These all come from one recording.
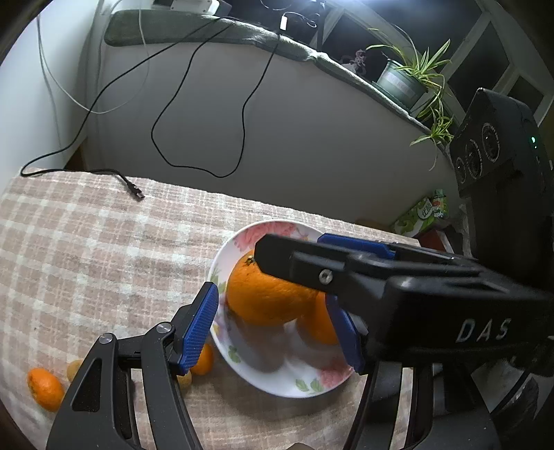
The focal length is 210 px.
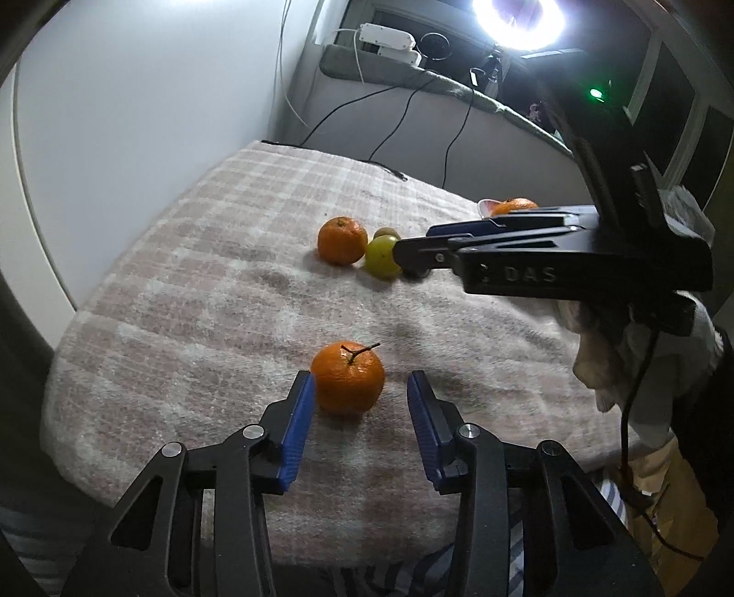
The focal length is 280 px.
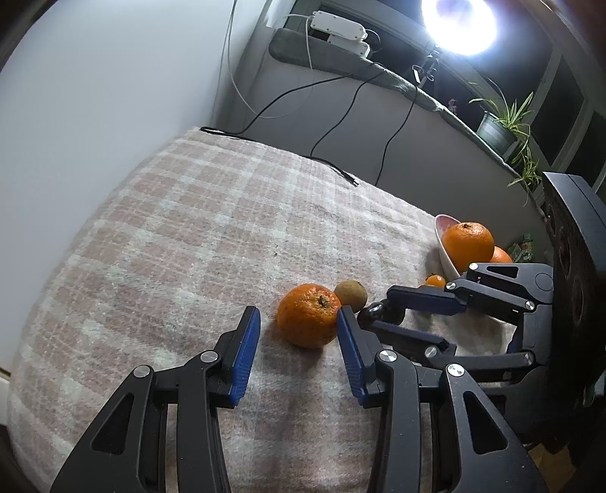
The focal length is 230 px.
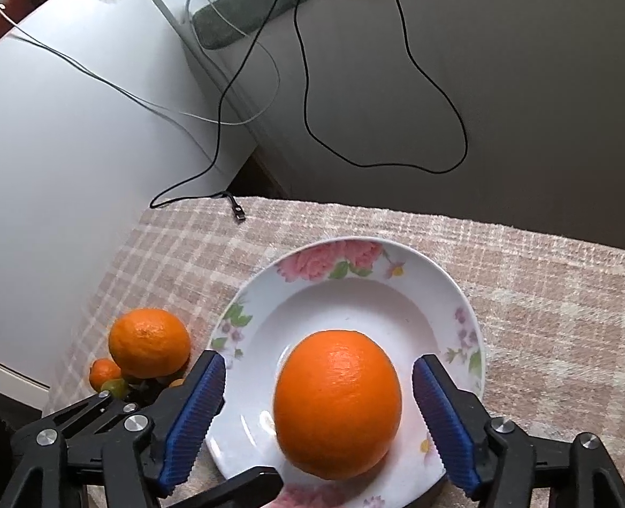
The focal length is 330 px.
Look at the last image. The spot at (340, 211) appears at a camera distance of 29.0 cm.
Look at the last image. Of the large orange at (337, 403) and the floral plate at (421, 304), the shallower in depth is the large orange.
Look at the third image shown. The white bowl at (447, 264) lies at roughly 22.2 cm from the camera.
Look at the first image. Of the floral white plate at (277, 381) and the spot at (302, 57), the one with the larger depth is the spot at (302, 57).
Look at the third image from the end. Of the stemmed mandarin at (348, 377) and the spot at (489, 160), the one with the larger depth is the spot at (489, 160).
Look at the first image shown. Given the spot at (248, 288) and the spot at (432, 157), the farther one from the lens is the spot at (432, 157).
